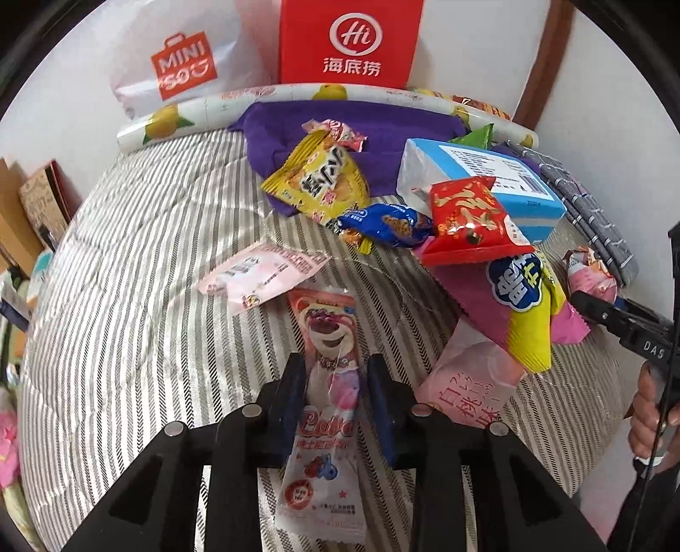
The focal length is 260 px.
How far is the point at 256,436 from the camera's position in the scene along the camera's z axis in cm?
6.9

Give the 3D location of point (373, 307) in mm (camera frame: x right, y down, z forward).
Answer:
(22, 7, 150)

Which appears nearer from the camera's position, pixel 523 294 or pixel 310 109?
pixel 523 294

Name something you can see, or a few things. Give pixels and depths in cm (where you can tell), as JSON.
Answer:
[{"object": "lemon-print roll", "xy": [170, 123], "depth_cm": 25.1}, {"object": "big blue box", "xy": [520, 178], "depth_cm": 17.2}, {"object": "yellow packet", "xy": [319, 183], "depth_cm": 15.7}, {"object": "white plastic bag", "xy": [183, 68]}, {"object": "purple cloth", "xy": [383, 123], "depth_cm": 33.5}, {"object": "red paper bag", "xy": [351, 43]}]

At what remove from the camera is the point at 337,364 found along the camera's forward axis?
10.9cm

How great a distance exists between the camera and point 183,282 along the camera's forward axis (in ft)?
0.490

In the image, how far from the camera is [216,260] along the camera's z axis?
0.162m

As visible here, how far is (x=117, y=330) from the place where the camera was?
4.84 inches

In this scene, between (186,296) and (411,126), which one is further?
(411,126)

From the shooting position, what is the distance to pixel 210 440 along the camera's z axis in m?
0.066

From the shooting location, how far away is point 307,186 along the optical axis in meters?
0.164

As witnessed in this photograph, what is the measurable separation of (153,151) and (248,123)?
18.1 centimetres

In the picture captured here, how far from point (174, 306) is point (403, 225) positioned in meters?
0.147

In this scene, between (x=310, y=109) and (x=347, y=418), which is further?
(x=310, y=109)

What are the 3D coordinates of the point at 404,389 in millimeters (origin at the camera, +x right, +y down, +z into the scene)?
(26, 36, 92)

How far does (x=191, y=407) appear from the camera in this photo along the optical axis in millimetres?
107

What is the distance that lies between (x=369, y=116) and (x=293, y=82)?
5.57 inches

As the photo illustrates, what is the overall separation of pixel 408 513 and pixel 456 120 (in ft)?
1.622
